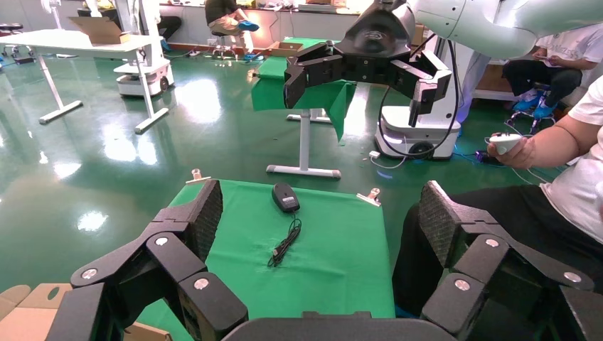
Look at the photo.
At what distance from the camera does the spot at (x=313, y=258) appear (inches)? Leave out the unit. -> 30.1
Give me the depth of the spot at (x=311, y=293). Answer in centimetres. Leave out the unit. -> 68.1
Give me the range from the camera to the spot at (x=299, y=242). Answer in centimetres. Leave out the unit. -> 80.4
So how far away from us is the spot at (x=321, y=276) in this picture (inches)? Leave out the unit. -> 28.3
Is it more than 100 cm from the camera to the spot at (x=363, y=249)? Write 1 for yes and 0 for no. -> 0
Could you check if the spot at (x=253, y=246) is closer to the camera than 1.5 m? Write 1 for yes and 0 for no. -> 1
